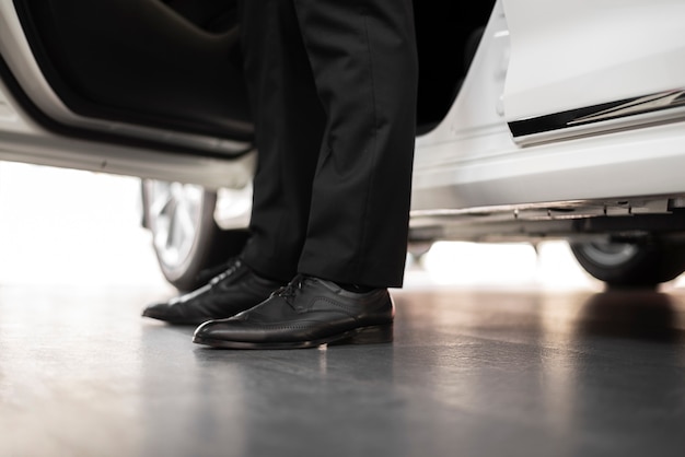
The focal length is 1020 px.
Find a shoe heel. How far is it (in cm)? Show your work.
Position in the image: (369, 336)
Edge pixels: (328, 343), (392, 331)
Span in the image = √((392 - 328)² + (343 - 331)²) = 65 px
Physical span ≈ 9.4 cm
Distance from the camera = focal length × physical span / span in the image = 1020 × 9.4 / 65 = 147.5 cm
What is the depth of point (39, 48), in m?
1.750
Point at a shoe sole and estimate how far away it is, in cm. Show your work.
Position in the image: (335, 339)
Edge pixels: (193, 341), (392, 335)
Span in the image = √((392 - 193)² + (341 - 335)²) = 199 px
Physical span ≈ 29.0 cm
Distance from the camera = focal length × physical span / span in the image = 1020 × 29.0 / 199 = 148.6 cm
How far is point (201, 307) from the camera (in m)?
1.631
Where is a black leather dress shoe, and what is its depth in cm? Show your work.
Position in the image: (304, 319)
Edge pixels: (195, 332), (394, 308)
Span in the image = √((394 - 195)² + (332 - 308)²) = 200 px
Physical span ≈ 27.3 cm
Distance from the camera = focal length × physical span / span in the image = 1020 × 27.3 / 200 = 139.2 cm
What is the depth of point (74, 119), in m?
1.890
